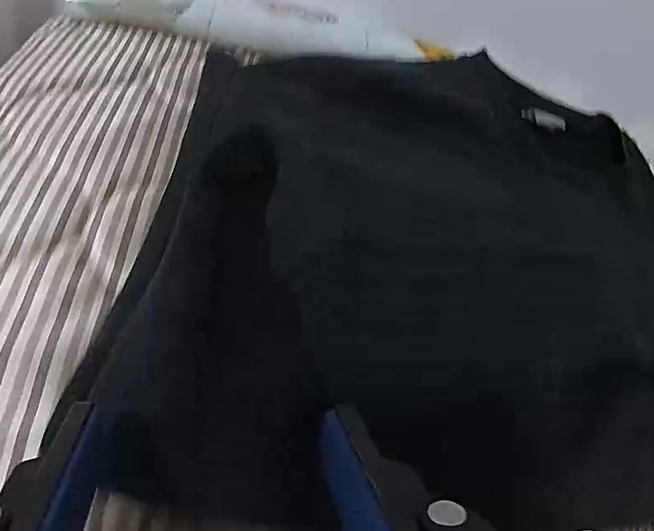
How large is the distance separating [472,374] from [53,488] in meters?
0.148

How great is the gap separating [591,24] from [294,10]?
0.298 m

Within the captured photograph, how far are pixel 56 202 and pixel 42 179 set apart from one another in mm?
19

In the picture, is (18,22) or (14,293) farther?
(18,22)

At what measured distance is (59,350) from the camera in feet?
0.539

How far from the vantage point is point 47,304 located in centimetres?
17.5

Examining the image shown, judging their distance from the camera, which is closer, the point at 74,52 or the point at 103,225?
the point at 103,225

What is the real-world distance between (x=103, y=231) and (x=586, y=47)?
18.82 inches

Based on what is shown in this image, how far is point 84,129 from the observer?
0.822 feet

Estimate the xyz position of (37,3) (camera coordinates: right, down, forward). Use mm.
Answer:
(-239, -235, 353)

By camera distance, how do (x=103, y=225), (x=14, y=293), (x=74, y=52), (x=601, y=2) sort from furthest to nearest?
1. (x=601, y=2)
2. (x=74, y=52)
3. (x=103, y=225)
4. (x=14, y=293)

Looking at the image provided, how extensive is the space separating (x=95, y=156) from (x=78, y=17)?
0.180 meters

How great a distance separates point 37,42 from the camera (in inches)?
11.94

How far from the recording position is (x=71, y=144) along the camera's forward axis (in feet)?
0.783

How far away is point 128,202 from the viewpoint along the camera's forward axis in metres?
0.225

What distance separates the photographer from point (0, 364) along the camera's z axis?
151 millimetres

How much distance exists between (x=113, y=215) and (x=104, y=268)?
0.102 feet

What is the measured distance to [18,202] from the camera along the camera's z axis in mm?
202

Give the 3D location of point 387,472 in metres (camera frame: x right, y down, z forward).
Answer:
(0.012, 0.036, 0.086)

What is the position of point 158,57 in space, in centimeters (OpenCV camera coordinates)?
(-11.5, -15.1, 33.1)

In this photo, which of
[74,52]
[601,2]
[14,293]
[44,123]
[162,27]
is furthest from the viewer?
[601,2]

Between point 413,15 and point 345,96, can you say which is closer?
point 345,96

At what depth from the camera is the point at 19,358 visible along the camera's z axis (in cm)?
15.6
